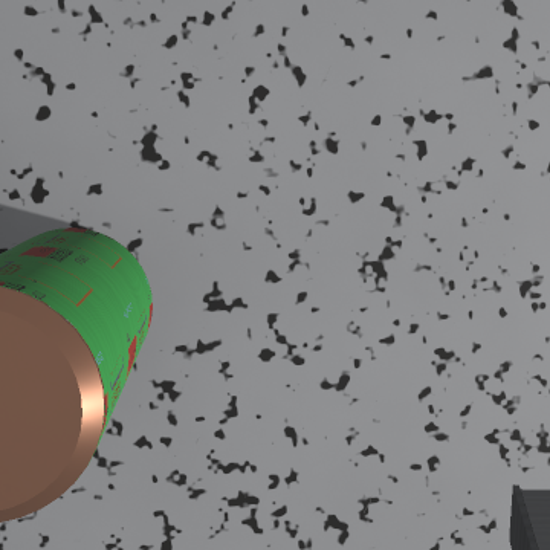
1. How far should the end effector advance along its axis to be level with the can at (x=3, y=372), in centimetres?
7.0cm.
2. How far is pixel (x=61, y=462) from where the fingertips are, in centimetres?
8.9cm.
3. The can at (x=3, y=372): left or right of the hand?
Left.
